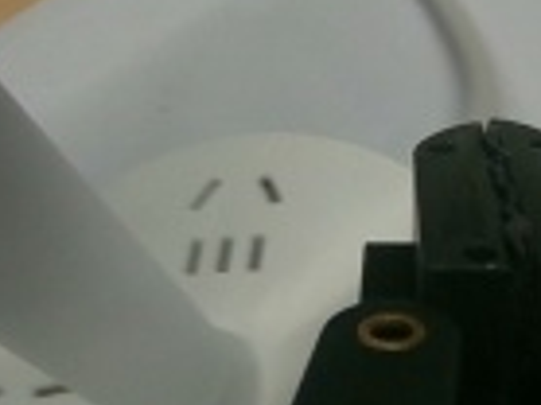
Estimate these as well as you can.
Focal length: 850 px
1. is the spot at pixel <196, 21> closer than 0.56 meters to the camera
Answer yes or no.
Yes.
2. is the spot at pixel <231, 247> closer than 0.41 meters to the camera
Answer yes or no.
Yes.
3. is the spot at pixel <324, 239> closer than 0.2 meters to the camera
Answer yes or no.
Yes.
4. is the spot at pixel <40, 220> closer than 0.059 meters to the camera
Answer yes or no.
No.
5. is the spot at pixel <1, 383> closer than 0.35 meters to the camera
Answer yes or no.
Yes.
